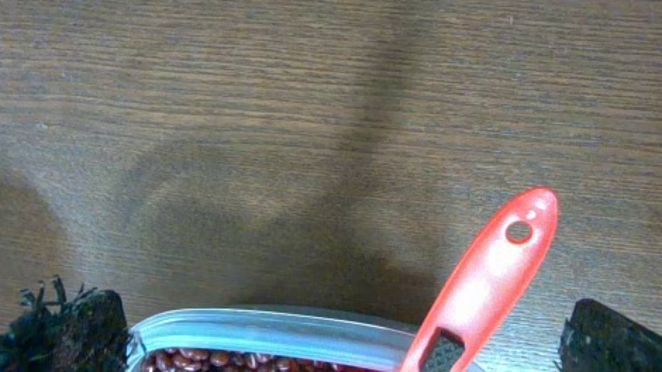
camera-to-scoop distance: 0.13 metres
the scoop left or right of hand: Right
